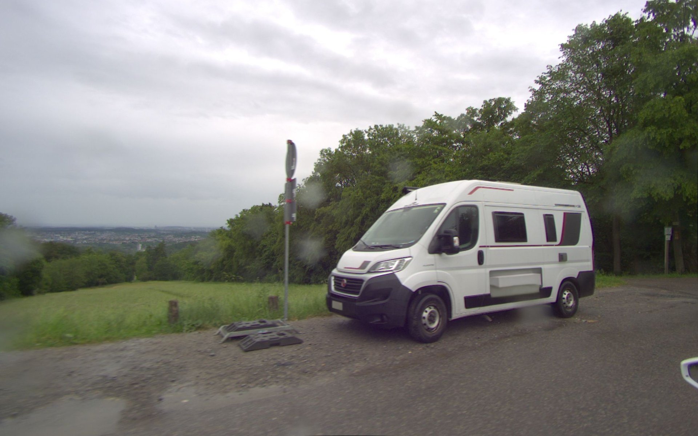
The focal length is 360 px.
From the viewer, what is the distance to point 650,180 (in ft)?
52.4

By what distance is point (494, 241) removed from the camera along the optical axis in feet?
19.3

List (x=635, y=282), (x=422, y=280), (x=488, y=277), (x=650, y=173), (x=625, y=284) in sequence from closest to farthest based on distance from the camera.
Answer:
(x=422, y=280) < (x=488, y=277) < (x=625, y=284) < (x=635, y=282) < (x=650, y=173)

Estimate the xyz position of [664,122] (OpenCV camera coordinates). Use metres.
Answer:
(13.64, -4.08, 15.59)

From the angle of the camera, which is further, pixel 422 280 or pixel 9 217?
pixel 9 217

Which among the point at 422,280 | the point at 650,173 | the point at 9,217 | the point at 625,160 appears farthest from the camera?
the point at 9,217

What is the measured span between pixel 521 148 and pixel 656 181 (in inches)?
309

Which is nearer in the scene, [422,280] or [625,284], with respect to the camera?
[422,280]

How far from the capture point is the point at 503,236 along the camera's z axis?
5.99 m

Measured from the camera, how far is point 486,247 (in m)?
5.79

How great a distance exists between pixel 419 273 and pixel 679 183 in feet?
56.1

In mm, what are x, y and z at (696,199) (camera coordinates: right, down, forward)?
(14836, -889, 15394)

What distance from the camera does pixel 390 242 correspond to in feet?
17.2

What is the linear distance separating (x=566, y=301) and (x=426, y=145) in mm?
28258

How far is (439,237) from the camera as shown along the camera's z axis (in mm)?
5194

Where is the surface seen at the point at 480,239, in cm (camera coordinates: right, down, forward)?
(207, 29, 573)

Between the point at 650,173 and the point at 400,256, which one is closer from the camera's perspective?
the point at 400,256

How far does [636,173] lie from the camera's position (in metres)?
16.6

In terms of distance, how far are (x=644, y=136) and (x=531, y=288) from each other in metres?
14.5

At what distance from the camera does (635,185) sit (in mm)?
16257

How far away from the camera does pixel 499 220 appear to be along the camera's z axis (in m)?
6.50

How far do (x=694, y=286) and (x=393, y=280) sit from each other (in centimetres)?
1082

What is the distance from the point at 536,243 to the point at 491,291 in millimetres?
1359
